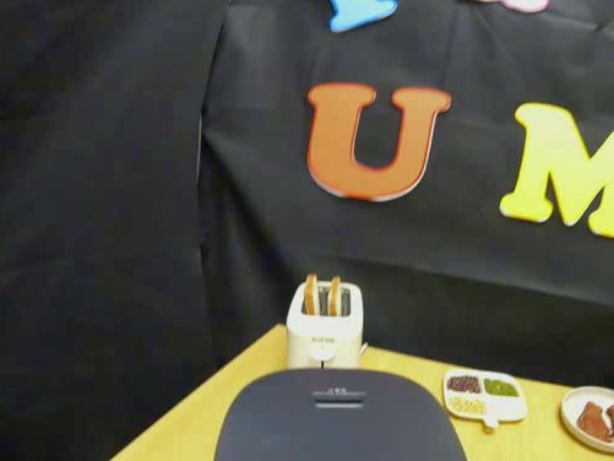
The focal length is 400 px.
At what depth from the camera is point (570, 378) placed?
704 millimetres

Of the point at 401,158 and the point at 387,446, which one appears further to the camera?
the point at 401,158

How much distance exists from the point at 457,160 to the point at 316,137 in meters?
0.315

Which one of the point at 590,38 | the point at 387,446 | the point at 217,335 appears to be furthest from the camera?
the point at 217,335

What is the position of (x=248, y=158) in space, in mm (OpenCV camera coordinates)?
(-148, -197, 931)

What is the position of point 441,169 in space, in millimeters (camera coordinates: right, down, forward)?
(273, -153, 787)

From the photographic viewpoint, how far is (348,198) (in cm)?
86.2

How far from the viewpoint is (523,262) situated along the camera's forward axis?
0.738 meters

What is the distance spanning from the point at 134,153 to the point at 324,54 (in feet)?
1.586

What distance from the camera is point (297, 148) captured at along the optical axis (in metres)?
0.894

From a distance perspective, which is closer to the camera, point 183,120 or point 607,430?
point 607,430

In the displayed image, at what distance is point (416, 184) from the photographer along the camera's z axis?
31.90 inches

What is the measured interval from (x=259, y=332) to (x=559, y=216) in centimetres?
79.4

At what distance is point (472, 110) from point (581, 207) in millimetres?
332

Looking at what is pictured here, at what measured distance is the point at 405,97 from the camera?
2.611ft

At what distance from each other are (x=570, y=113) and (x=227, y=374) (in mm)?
902

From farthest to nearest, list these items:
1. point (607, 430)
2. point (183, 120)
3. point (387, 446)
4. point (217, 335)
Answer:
point (217, 335) → point (183, 120) → point (607, 430) → point (387, 446)

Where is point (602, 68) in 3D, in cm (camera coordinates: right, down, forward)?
(57.4, -45.3, 60.9)

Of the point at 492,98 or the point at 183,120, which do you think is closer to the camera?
the point at 492,98

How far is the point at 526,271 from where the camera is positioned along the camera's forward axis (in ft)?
2.414

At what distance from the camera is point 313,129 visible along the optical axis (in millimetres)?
877

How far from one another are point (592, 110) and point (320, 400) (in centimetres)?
81.2

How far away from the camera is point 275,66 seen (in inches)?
34.84
